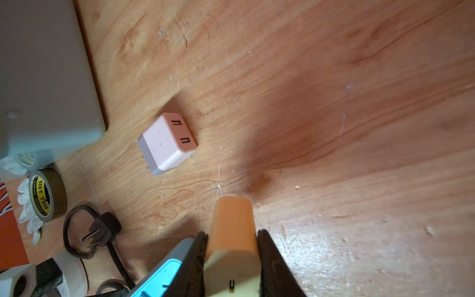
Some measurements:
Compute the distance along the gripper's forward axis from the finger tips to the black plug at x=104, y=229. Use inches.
3.8
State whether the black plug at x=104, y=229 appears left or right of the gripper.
left
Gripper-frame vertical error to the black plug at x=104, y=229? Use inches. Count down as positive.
4.6
